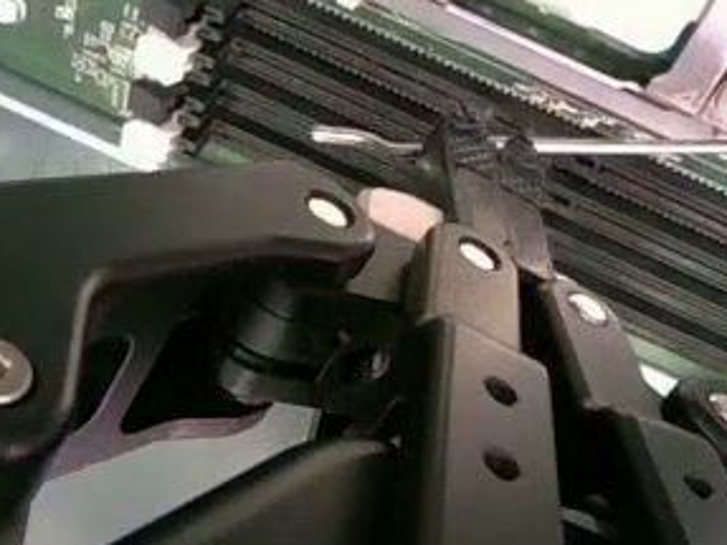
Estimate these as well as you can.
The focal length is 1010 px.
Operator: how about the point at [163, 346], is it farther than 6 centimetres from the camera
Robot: yes
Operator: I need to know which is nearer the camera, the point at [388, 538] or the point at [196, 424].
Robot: point at [388, 538]
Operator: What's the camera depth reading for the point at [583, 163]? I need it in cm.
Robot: 18.5
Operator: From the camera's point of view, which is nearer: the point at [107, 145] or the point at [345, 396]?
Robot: point at [345, 396]
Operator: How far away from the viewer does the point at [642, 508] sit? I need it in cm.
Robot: 8.9
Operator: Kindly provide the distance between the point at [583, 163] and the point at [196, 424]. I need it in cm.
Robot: 10.3
